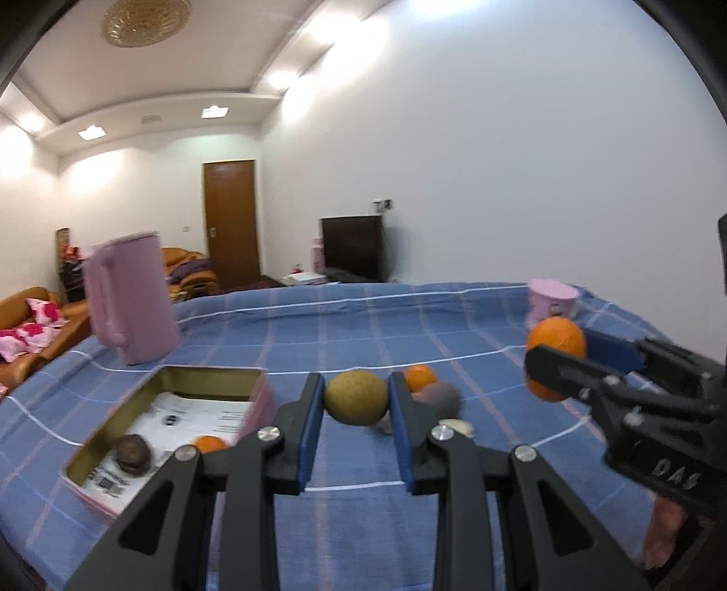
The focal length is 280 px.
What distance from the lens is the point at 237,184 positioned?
12.622 ft

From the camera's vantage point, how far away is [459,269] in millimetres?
1405

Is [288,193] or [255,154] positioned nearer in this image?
[288,193]

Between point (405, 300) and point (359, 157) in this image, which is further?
point (359, 157)

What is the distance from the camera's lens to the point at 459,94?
1050mm

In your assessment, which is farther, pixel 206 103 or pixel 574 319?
pixel 206 103

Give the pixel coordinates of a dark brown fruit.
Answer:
(133, 453)

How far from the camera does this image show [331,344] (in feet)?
1.407

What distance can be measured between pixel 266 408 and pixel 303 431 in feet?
0.625

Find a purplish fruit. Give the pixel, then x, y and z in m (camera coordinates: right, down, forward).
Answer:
(443, 398), at (0.077, 0.077, 0.226)

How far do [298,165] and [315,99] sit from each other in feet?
2.588

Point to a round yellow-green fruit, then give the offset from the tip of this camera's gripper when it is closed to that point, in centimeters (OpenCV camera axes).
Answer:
[356, 397], offset (0.0, -0.1, -2.5)

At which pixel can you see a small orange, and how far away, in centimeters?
[209,443], 18.3 centimeters

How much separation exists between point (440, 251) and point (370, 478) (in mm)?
1454

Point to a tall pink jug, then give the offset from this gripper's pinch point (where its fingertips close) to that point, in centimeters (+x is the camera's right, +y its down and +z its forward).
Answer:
(132, 298), offset (-36.1, -5.5, 21.2)

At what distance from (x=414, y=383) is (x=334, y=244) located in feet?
6.440

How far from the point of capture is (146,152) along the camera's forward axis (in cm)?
279.5

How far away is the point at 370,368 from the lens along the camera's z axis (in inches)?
14.20

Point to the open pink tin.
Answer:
(255, 409)

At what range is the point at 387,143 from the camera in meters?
1.609

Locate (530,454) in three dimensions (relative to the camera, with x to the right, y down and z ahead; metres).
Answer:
(0.051, 0.042, 0.062)

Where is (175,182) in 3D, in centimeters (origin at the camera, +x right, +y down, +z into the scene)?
(-274.1, -195.2, 323.0)

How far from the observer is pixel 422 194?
1.491m
